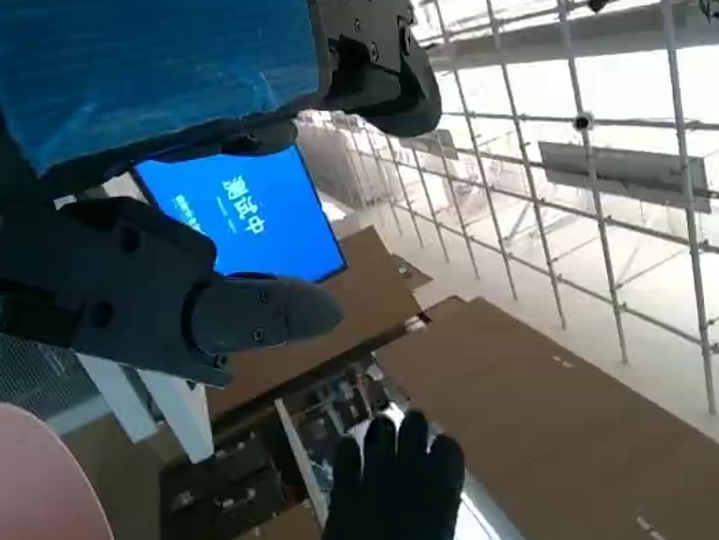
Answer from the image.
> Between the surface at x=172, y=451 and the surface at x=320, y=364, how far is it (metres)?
It's about 0.93m.
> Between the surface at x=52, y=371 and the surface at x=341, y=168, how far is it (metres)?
It's about 5.24m.
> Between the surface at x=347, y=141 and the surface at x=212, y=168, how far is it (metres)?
It's about 5.10m.
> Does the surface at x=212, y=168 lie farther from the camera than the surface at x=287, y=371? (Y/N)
N
